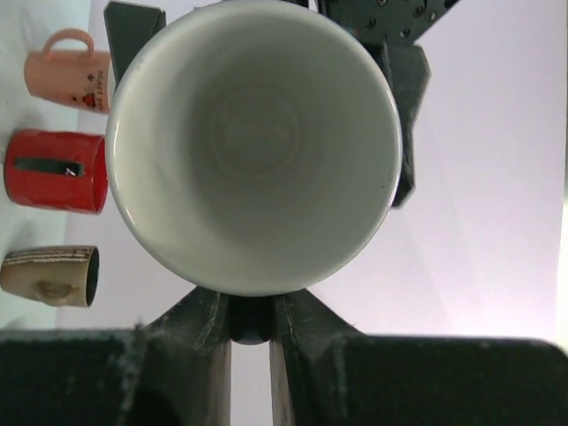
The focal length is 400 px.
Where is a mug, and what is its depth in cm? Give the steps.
Location: (75, 79)
Endpoints: (63, 104), (79, 30)
Size in the image = sqrt((79 - 63)^2 + (104 - 30)^2) = 76 px
True size ≈ 8.0 cm
Distance from the camera = focal length * true size / size in the image = 400 * 8.0 / 76 = 42.1 cm
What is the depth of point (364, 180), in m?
0.100
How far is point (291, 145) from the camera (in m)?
0.136
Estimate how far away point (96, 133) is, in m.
0.629
